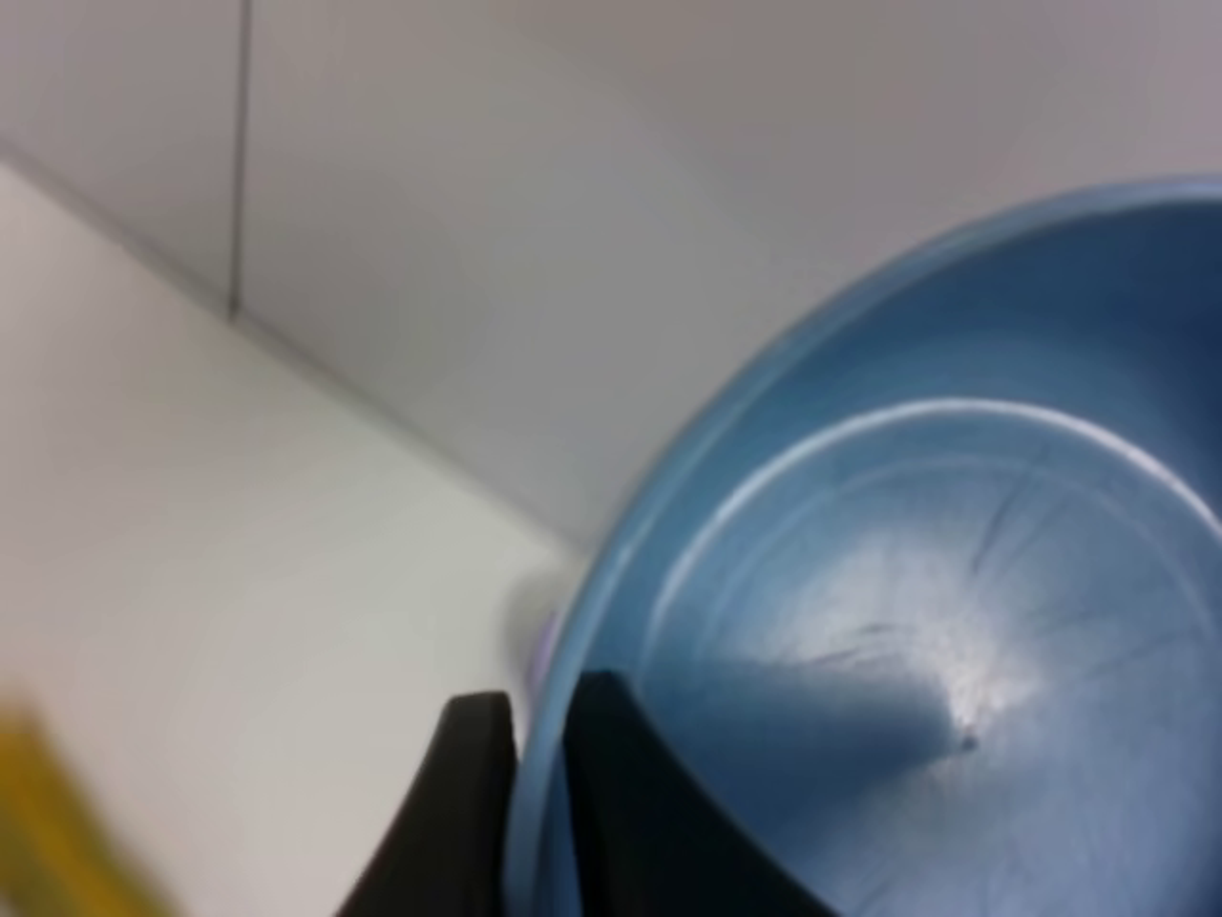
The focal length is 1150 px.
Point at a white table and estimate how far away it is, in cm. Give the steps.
Pixel: (172, 553)
Opposite edges: (60, 746), (307, 382)
Size in pixels = √((307 − 60)² + (746 − 382)²) = 440 px
Physical size ≈ 22.0 cm
Distance = focal length × physical size ÷ size in pixels = 1150 × 22.0 ÷ 440 = 57.5 cm
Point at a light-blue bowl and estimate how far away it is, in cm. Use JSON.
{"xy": [915, 631], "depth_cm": 15.0}
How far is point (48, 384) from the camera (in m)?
0.59
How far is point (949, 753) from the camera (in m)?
0.15
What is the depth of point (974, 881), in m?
0.15
